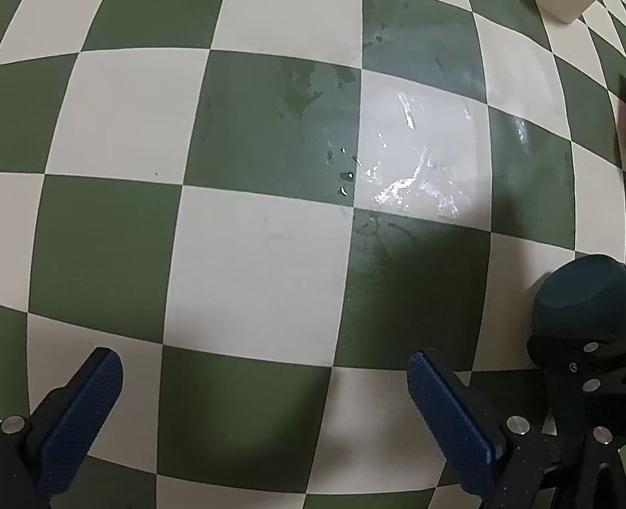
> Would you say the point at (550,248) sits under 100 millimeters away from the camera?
Nope
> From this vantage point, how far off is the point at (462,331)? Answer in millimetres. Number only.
171
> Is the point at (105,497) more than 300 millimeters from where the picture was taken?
Nope
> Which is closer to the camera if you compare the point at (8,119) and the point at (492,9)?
point at (8,119)
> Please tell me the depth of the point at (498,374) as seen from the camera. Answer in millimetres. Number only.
174
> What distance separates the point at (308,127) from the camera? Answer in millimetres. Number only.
161
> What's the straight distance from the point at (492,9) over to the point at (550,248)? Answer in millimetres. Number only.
171
